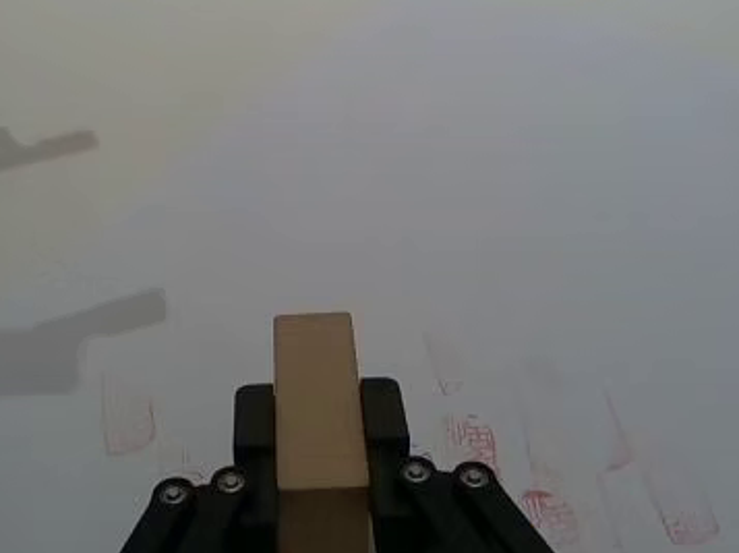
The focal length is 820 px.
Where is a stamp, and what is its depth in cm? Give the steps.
Pixel: (317, 421)
Edge pixels: (274, 443), (365, 439)
Size in pixels = sqrt((365 - 274)^2 + (443 - 439)^2) = 91 px
Actual size: about 1.7 cm
Depth = focal length * actual size / size in pixels = 820 * 1.7 / 91 = 15.3 cm
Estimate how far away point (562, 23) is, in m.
0.346
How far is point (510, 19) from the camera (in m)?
0.349
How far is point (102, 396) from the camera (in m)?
0.205
